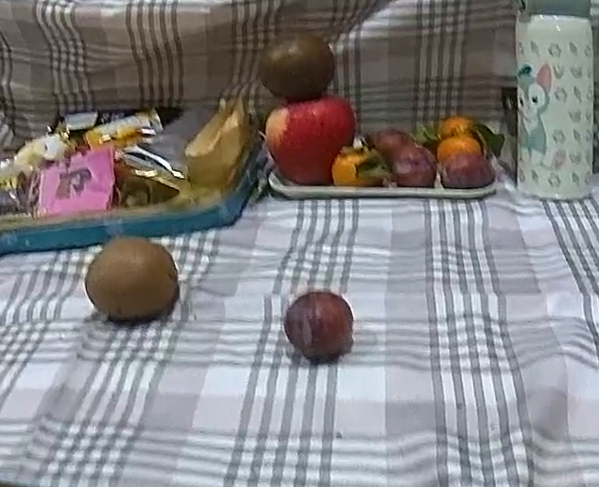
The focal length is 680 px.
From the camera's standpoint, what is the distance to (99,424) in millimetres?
344

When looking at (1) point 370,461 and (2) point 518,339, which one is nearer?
(1) point 370,461

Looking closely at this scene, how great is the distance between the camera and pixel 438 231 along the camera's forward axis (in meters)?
0.488

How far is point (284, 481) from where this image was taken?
29.4 centimetres

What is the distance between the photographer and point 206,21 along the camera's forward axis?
0.604 m

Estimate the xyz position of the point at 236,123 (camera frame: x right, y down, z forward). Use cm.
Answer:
(-5.3, -10.4, 58.3)

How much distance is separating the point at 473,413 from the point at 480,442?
0.024 m

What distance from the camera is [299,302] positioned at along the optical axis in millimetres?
373

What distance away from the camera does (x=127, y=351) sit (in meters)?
0.401

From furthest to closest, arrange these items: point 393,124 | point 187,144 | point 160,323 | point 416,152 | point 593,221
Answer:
point 393,124, point 187,144, point 416,152, point 593,221, point 160,323

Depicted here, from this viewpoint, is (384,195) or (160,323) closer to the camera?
(160,323)

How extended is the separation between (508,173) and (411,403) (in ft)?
1.036

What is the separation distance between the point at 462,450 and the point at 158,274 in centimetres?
22.0

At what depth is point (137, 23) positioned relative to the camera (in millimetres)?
606

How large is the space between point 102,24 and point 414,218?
34.7 cm

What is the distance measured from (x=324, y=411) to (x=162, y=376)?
0.322 ft

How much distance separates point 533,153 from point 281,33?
0.867 ft

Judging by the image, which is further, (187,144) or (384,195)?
(187,144)

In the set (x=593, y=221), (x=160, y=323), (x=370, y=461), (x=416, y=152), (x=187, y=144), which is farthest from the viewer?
(x=187, y=144)

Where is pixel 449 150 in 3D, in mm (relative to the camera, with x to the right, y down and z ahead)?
(125, -81, 568)

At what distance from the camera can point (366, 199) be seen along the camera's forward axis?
549 millimetres

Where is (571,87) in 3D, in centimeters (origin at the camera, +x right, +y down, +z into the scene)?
(21.2, -13.1, 50.6)

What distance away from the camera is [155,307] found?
422 mm
